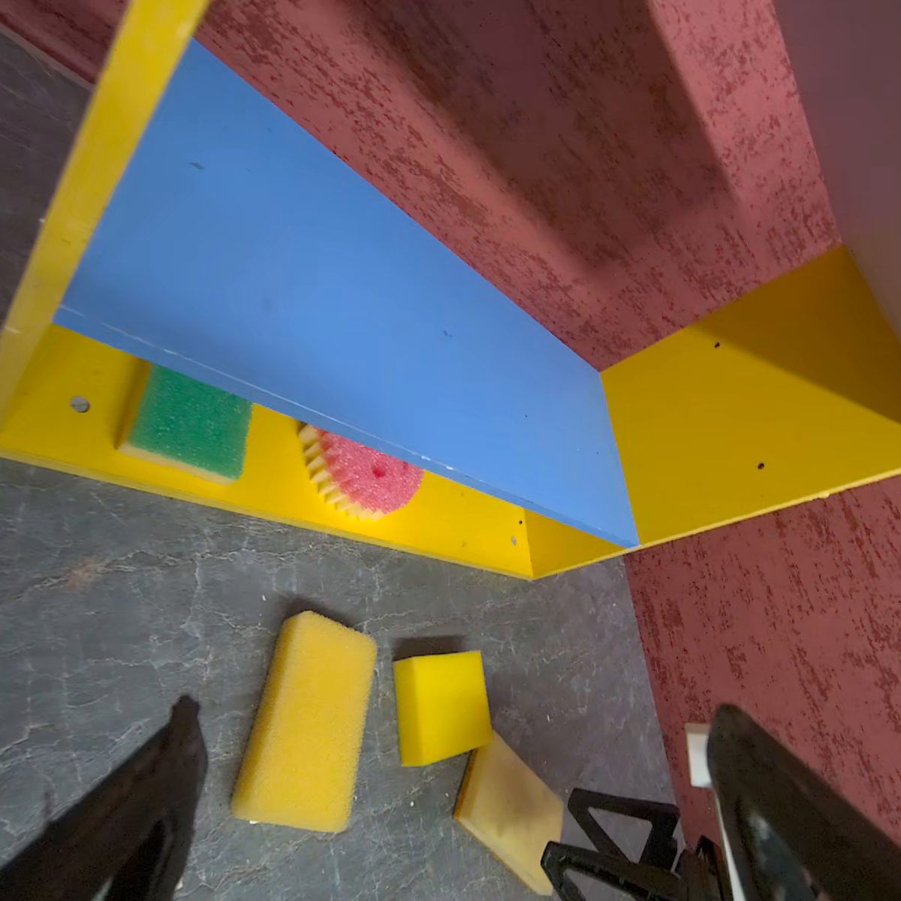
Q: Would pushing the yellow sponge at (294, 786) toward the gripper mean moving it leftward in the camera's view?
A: no
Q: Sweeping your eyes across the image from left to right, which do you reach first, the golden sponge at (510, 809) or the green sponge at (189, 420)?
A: the green sponge
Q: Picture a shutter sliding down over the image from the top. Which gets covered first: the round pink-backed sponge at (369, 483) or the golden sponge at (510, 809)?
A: the round pink-backed sponge
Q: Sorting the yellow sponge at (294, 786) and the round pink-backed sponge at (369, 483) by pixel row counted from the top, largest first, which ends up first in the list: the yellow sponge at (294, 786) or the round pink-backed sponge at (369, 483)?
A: the yellow sponge
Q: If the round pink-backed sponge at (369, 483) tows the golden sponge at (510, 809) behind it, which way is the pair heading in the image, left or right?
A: left
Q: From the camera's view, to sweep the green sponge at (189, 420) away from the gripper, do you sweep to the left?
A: yes
